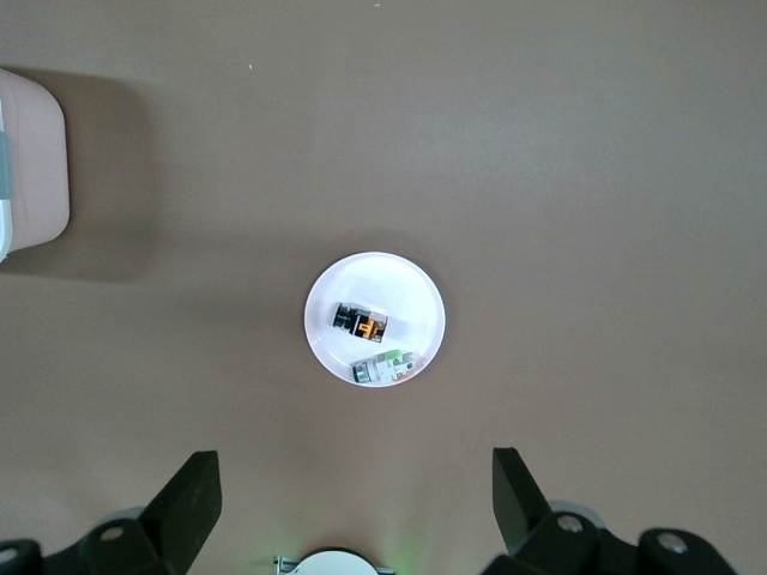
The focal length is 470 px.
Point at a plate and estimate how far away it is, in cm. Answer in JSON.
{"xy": [376, 282], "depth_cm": 61.0}
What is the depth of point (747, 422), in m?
0.652
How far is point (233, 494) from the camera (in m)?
0.690
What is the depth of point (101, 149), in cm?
58.2
